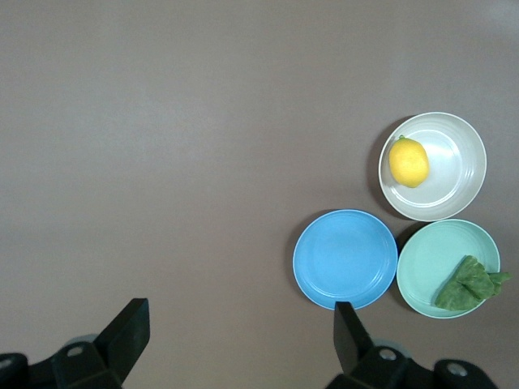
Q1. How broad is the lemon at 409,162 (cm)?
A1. Approximately 7.1 centimeters.

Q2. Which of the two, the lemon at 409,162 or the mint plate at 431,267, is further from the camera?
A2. The mint plate.

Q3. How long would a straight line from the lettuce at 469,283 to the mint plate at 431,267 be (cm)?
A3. Approximately 7.7 centimeters.

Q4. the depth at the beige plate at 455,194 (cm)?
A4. Approximately 58.5 centimeters.

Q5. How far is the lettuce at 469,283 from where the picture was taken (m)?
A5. Approximately 0.600 meters.

